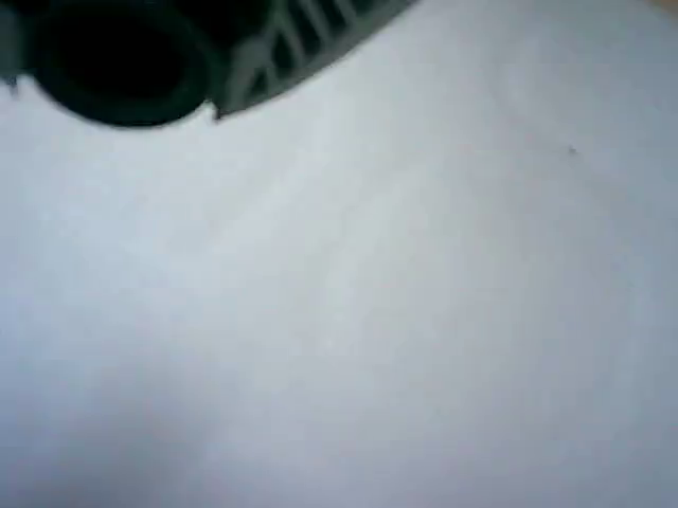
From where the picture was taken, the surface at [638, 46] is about 0.144 m away.
